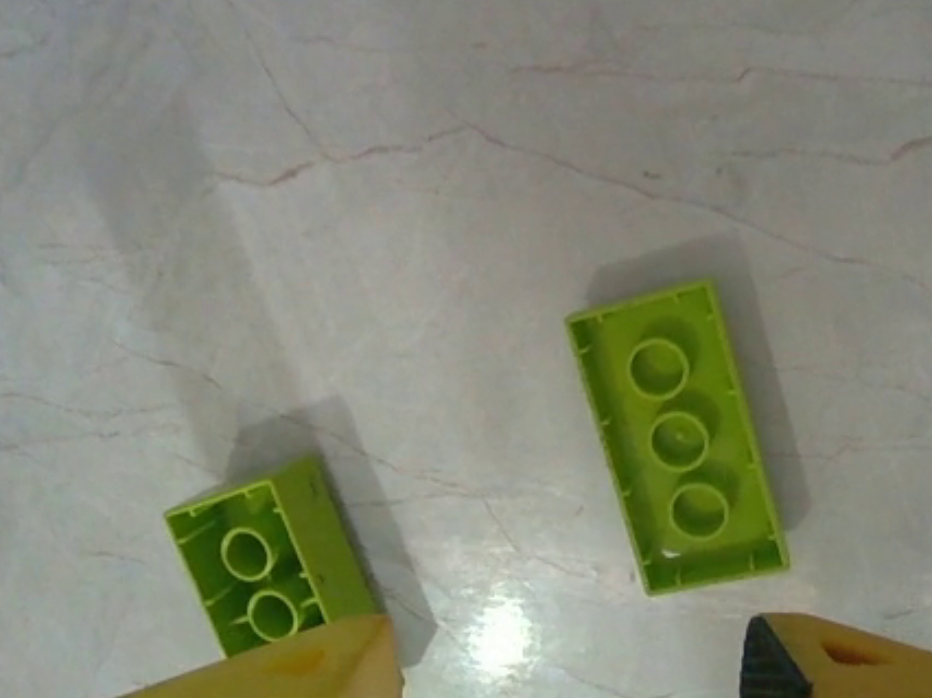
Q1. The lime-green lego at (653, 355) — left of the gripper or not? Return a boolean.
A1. false

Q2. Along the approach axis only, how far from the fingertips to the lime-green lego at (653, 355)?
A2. 9.5 cm.

